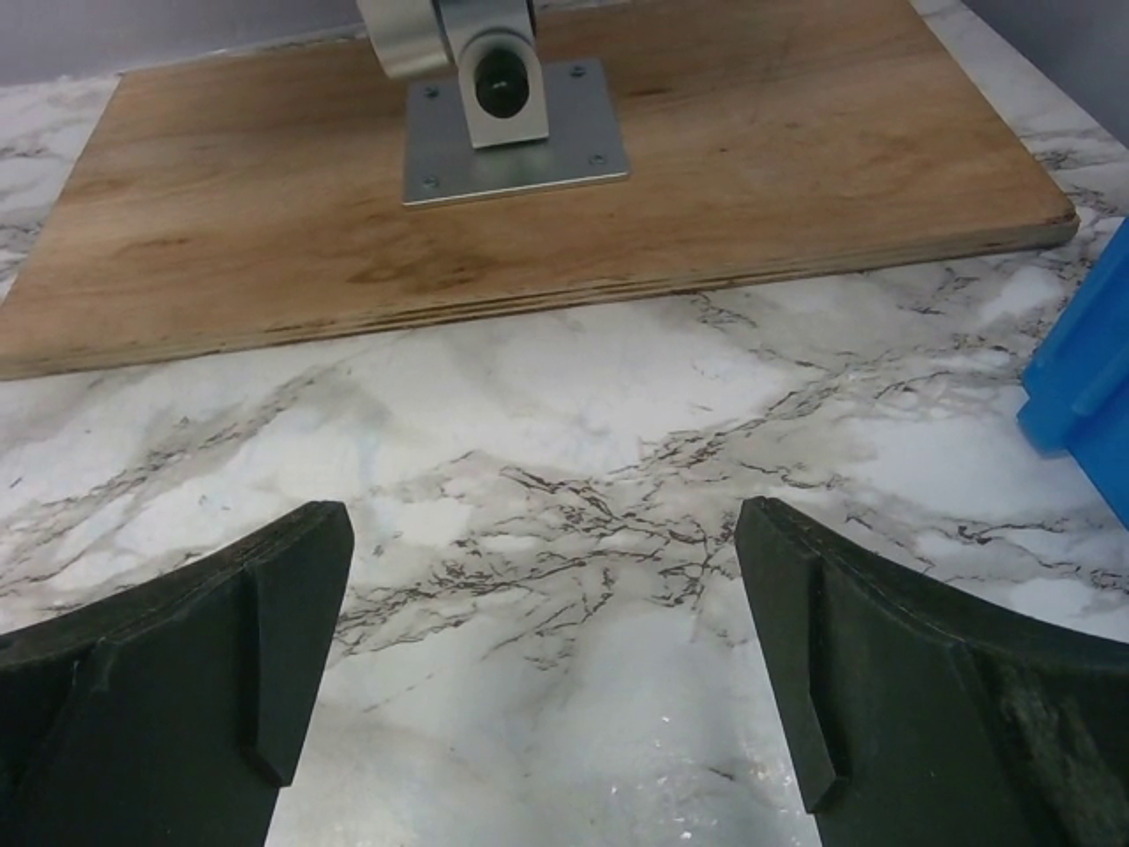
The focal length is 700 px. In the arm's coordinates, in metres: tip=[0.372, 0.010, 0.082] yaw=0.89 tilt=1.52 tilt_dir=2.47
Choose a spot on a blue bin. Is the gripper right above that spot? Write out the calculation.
Blue bin: at (1076, 380)
Spot straight below the gripper: (569, 634)
Gap right in the picture ≈ 0.154 m
Gap up in the picture ≈ 0.058 m
Picture right, in the arm's axes = (cos(yaw), sin(yaw)) = (cos(0.89), sin(0.89)) = (0.629, 0.777)
Picture up, in the arm's axes = (-sin(yaw), cos(yaw)) = (-0.777, 0.629)
Move = gap right * picture right + gap up * picture up = 0.154 * (0.629, 0.777) + 0.058 * (-0.777, 0.629) = (0.052, 0.156) m
New position = tip + move = (0.372, 0.010) + (0.052, 0.156) = (0.424, 0.166) m
Distance to move = sqrt(0.052^2 + 0.156^2) = 0.164 m
Lined up (within 0.02 m)? 0.164 >= 0.02, so no
